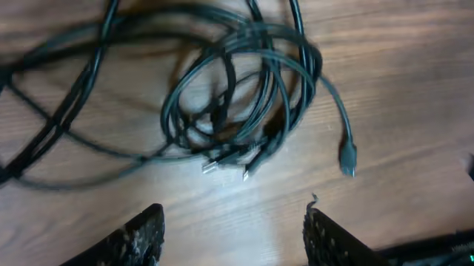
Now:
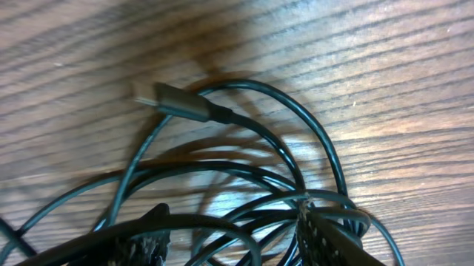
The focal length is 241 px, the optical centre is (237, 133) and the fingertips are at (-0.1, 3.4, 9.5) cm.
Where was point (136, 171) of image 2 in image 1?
[115, 18]
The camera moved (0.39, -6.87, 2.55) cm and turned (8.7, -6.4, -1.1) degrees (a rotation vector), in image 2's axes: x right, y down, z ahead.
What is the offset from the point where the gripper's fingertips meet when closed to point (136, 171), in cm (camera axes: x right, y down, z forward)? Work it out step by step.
In image 1: (115, 18)
Lens distortion: small
Corrected for the turn = (115, 18) rotated by (-8.7, 6.4, 1.1) degrees = (154, 62)
Disparity in y = 62 - 171 = -109 px
Pixels from centre = 62 - 133 = -71 px
Depth = (focal length × move down - pixels from centre × move ahead) / disparity = (241 × (-6.87) - (-71) × 2.55) / (-109) = (-1655.67 - (-181.05)) / (-109) = -1474.62 / (-109) = 13.5 cm
Right of the camera = (x - centre x) × depth / focal length = (136 - 237) × 13.5 / 241 = -5.7 cm
Down from the camera = (y - centre y) × depth / focal length = (171 - 133) × 13.5 / 241 = 2.1 cm
Offset = (right, down, depth) - fingertips = (-5.7, 2.1, 13.5) - (-0.1, 3.4, 9.5) = (-5.6, -1.3, 4.0) cm
Between the fingers? no
